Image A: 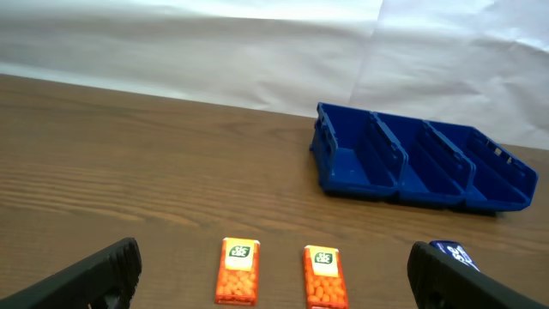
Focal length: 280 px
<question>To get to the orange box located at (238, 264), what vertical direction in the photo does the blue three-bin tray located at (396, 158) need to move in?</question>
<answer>Down</answer>
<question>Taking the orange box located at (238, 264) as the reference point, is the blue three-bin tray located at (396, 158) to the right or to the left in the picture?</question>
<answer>Right</answer>
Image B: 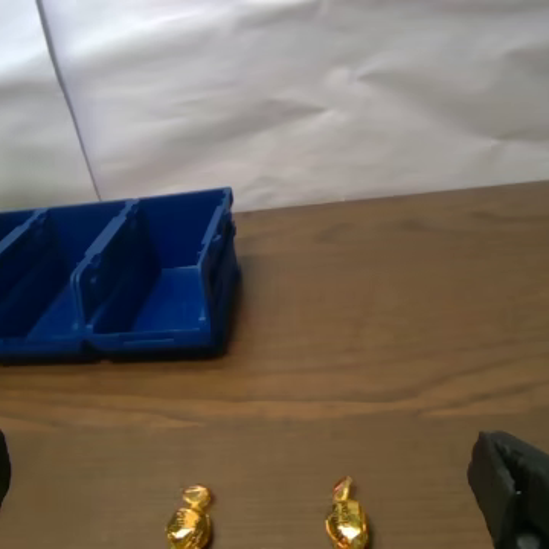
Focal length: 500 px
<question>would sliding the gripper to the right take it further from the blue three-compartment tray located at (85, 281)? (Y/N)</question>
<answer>Y</answer>
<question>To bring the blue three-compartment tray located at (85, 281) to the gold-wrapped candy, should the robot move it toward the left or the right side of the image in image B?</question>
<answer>Right</answer>
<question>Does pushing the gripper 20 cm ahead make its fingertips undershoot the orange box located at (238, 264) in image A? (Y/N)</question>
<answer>N</answer>
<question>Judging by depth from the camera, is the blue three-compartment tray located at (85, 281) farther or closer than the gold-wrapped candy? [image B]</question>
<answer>Farther</answer>
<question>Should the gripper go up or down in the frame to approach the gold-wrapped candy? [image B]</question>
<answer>Down</answer>
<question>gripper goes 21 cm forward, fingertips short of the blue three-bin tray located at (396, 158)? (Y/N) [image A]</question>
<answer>Y</answer>
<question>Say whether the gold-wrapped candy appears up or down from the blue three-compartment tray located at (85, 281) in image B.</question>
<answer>Down</answer>
